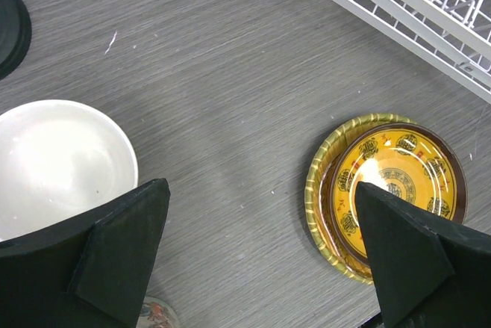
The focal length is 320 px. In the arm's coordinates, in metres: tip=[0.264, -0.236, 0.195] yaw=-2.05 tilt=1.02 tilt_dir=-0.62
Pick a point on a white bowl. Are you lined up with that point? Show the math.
White bowl: at (51, 161)
Spot straight below the gripper: (223, 190)
Offset right in the image ~ -0.151 m
Offset up in the image ~ 0.025 m
Image right, in the arm's axes = (cos(yaw), sin(yaw)) = (cos(-2.05), sin(-2.05)) = (-0.461, -0.887)
Image up, in the arm's axes = (-sin(yaw), cos(yaw)) = (0.887, -0.461)
Move = offset right * image right + offset up * image up = -0.151 * (-0.461, -0.887) + 0.025 * (0.887, -0.461) = (0.092, 0.122) m
Target = tip + move = (0.264, -0.236) + (0.092, 0.122) = (0.356, -0.114) m
Distance to move = sqrt(0.092**2 + 0.122**2) = 0.153 m
Lined up (within 0.02 m)? 0.153 >= 0.02, so no
